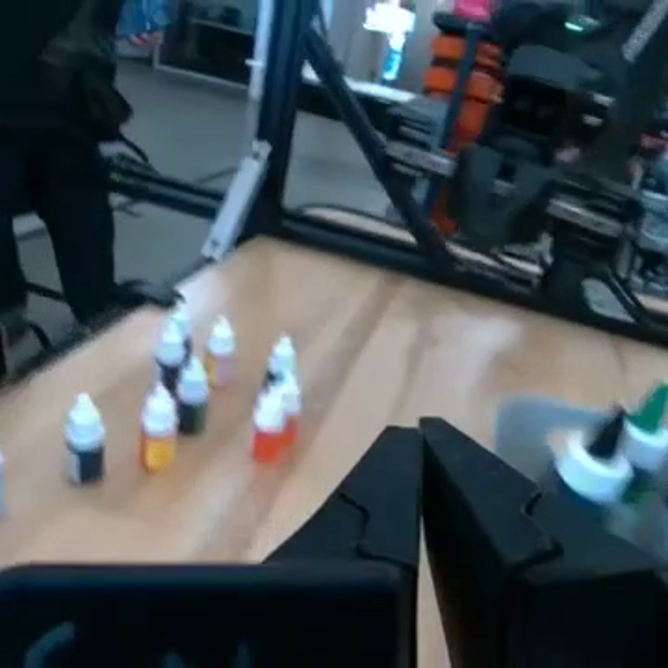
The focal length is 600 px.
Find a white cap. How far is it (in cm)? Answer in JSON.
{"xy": [592, 475], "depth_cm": 25.5}
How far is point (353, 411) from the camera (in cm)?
42.6
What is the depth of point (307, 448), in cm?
37.9
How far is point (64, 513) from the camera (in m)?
0.29
